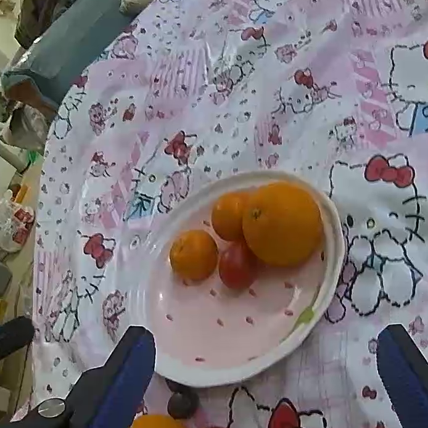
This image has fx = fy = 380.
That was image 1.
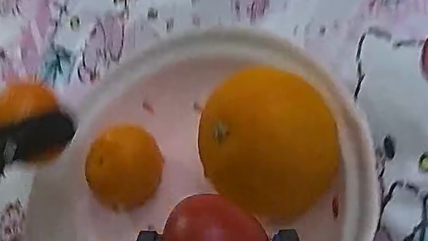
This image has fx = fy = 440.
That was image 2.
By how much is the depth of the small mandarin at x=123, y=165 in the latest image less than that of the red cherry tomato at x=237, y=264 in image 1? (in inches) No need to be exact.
3 inches
